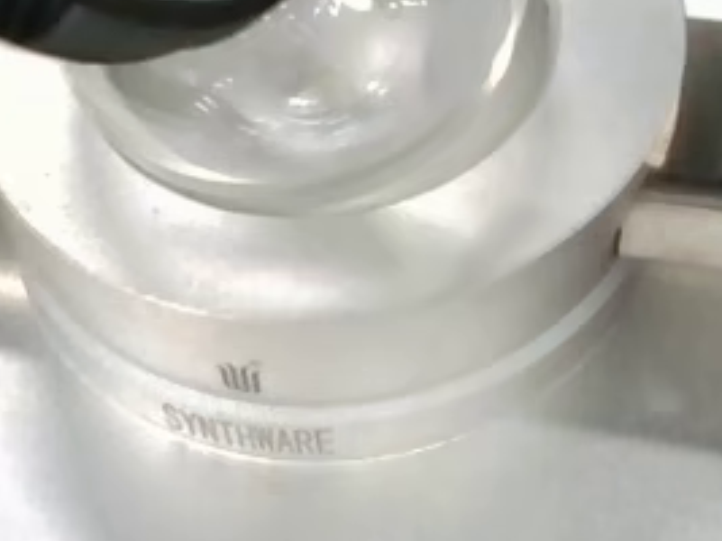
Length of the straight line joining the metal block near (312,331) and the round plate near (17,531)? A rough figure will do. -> 4 centimeters
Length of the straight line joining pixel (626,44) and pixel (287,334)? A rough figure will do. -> 5 centimeters
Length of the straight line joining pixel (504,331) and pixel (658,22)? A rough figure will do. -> 4 centimeters
